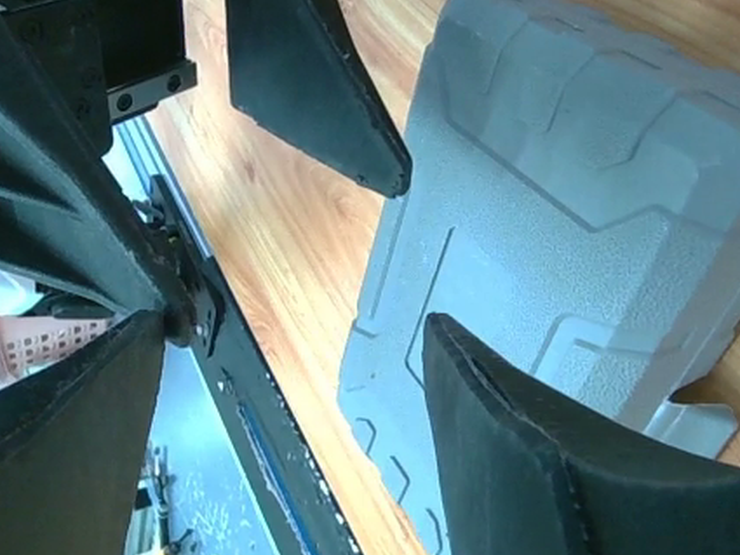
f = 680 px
Prompt: How far away from the viewer does pixel column 375, row 272 sit? Answer in millimeters. Format: JSON
Response: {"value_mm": 272}

Prompt: camera to pixel column 631, row 169 distance pls
Answer in millimeters. Format: JSON
Response: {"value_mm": 167}

Prompt: For this image, is pixel column 300, row 399 less than 1000 millimeters away from the camera? Format: JSON
Response: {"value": true}

Prompt: Am I right that pixel column 364, row 79 is closer to the camera than pixel column 472, row 348, or not? Format: JSON
Response: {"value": false}

